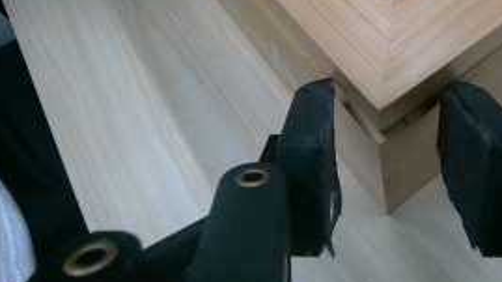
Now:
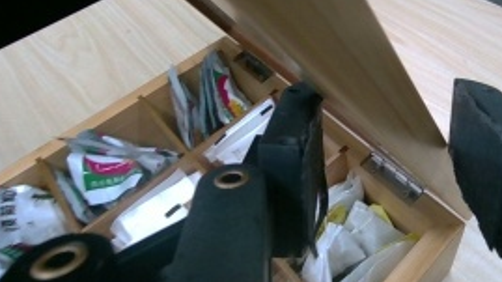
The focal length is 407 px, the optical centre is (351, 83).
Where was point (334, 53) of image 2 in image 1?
moved
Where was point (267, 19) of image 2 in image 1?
moved
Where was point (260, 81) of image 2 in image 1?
out of view
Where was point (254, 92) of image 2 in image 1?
out of view
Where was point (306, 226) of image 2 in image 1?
on the gripper
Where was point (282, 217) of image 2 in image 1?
on the gripper
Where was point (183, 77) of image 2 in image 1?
out of view
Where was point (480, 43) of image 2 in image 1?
out of view
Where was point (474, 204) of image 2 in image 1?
on the gripper
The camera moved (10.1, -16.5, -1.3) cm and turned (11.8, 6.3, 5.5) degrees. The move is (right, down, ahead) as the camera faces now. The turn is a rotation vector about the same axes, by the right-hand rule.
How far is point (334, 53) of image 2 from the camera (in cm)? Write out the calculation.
Match in image 1: it moved, so can't triangulate
Estimated depth ≈ 6.1 cm
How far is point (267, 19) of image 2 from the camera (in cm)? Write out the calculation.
Match in image 1: it moved, so can't triangulate
Estimated depth ≈ 5.2 cm
